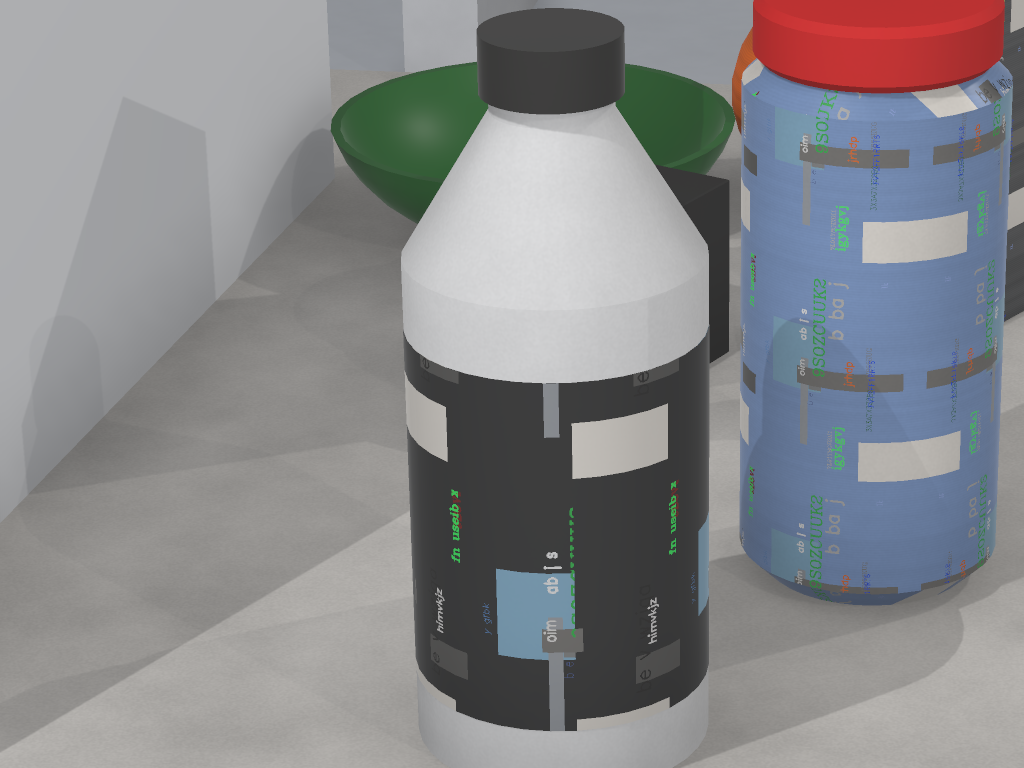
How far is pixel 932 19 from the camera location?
28.68 inches

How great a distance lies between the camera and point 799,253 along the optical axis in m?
0.747

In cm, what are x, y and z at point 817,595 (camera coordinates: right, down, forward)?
(7.2, 5.0, 78.2)

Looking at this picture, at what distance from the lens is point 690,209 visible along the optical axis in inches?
35.04

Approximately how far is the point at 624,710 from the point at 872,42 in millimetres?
155

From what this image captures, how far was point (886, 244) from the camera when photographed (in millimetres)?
739

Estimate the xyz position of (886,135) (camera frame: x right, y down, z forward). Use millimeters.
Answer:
(82, -54, 729)

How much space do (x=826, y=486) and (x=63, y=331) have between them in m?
0.215

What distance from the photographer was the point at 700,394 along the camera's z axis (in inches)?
27.15

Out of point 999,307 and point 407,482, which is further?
point 407,482

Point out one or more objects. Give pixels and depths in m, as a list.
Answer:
- jar (873, 293): 0.743 m

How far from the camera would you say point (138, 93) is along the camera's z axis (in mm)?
897

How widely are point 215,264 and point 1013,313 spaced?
0.230 meters

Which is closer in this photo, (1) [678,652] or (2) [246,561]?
(1) [678,652]

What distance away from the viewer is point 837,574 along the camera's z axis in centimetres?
77.3

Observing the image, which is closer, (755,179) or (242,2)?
(755,179)

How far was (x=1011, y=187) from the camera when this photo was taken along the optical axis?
924mm

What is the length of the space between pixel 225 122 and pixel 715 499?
0.698ft
